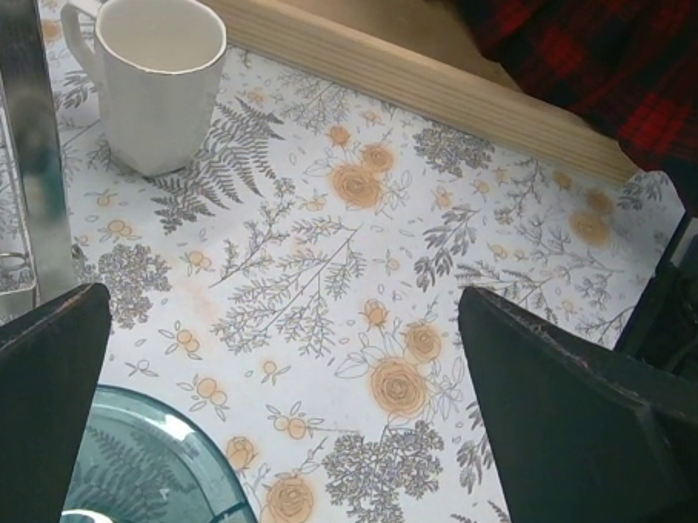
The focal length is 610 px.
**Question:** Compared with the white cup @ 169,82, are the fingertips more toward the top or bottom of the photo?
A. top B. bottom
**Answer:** B

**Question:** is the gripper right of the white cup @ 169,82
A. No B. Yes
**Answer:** B

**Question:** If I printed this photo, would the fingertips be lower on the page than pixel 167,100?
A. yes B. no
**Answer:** A

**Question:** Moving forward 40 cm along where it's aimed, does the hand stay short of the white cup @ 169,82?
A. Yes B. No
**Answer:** B

